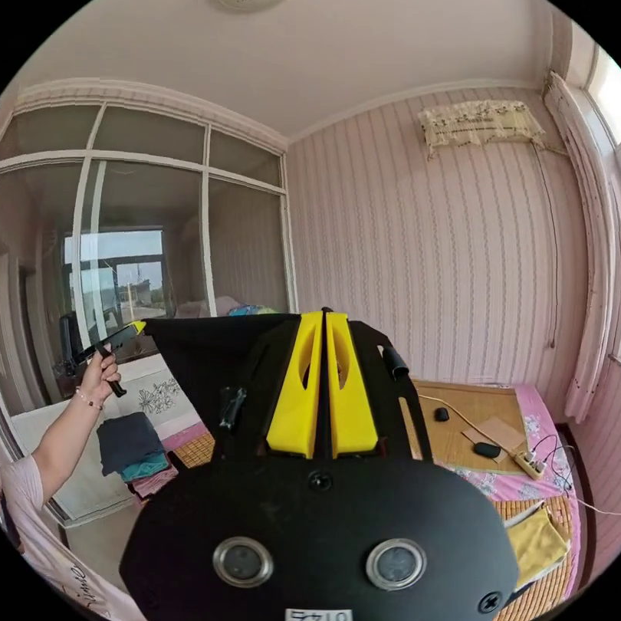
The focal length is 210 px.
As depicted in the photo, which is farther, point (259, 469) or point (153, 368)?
point (153, 368)

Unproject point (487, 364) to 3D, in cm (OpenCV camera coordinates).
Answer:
(124.6, 38.2, 117.6)

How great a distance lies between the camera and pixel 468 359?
1.258 metres

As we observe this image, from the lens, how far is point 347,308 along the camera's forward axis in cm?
175.5

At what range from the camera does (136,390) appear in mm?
927

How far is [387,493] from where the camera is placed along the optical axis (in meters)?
0.039

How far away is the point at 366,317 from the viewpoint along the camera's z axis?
1.669m

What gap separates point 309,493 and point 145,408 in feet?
4.671

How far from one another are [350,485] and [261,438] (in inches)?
1.20

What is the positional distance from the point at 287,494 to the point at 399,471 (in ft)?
0.094

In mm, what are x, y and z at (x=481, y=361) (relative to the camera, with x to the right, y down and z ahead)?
(1204, 361, 1203)

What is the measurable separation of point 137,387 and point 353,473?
1.383m

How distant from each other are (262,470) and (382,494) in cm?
3.1

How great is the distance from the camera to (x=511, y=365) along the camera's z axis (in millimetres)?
1061

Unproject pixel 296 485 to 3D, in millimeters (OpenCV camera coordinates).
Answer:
(-4, 43, 42)

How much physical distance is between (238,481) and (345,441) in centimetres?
3.3

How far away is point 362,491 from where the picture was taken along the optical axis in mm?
40

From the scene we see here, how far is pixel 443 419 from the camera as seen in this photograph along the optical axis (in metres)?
0.952

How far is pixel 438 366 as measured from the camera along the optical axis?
1.404m
